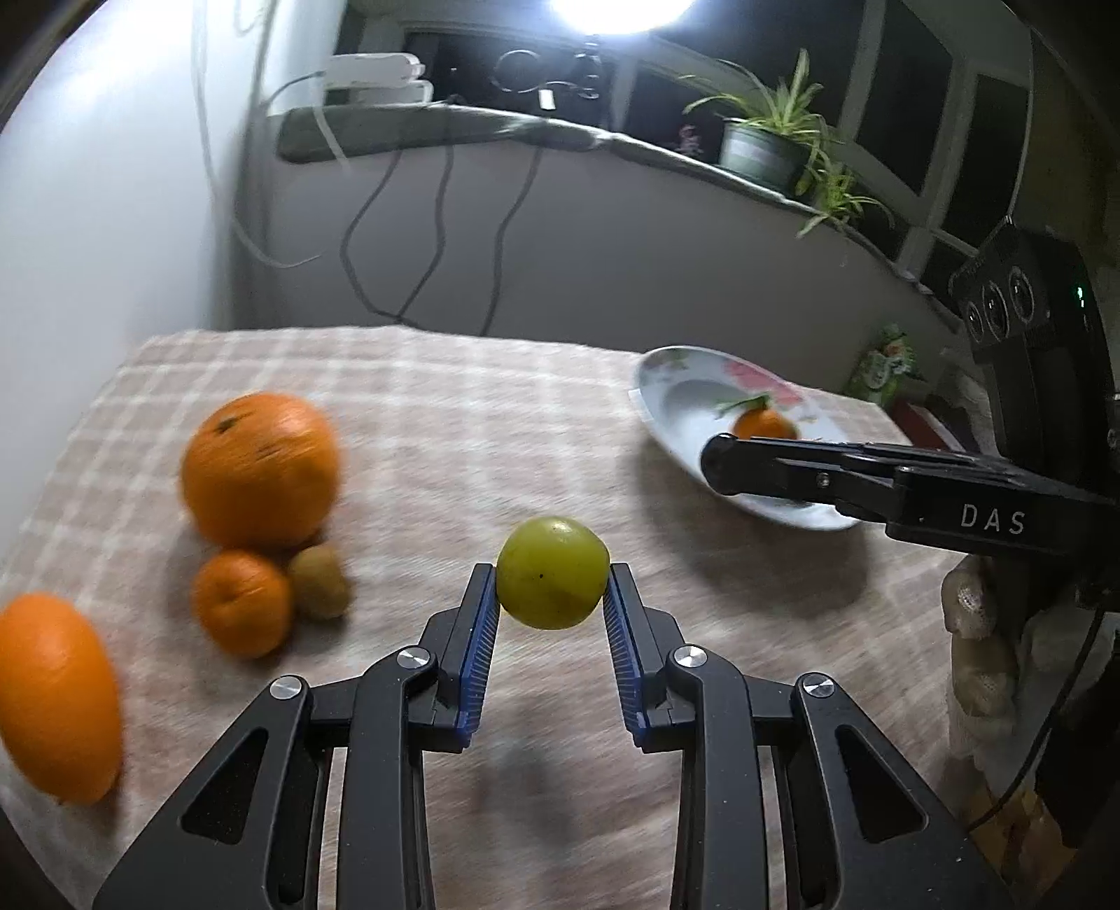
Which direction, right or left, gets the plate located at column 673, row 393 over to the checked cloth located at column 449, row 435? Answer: left
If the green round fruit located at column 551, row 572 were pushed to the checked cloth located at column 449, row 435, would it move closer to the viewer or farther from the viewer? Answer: farther
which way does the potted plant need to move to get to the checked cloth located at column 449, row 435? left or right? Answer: left
